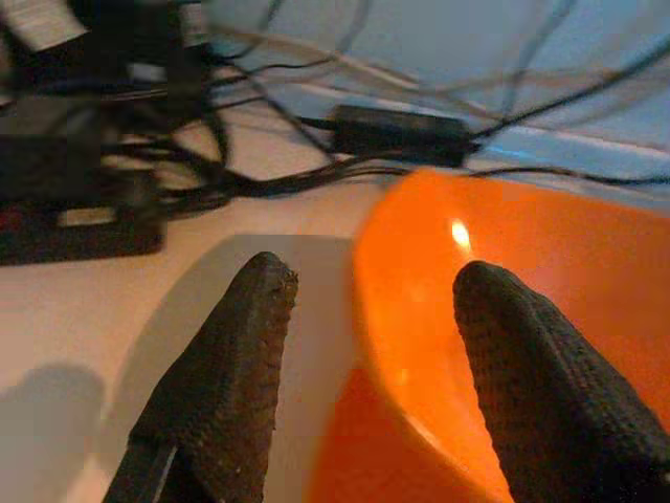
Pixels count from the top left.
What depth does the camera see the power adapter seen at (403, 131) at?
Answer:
Roughly 0.404 metres from the viewpoint.
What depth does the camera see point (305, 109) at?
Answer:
Roughly 0.453 metres from the viewpoint.
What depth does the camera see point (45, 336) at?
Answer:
Roughly 0.207 metres from the viewpoint.
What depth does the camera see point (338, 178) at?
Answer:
Roughly 0.370 metres from the viewpoint.
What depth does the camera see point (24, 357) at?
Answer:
Roughly 0.197 metres from the viewpoint.
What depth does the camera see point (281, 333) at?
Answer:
Roughly 0.086 metres from the viewpoint.
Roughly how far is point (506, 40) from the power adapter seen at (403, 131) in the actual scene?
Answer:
About 0.121 metres, straight-line.
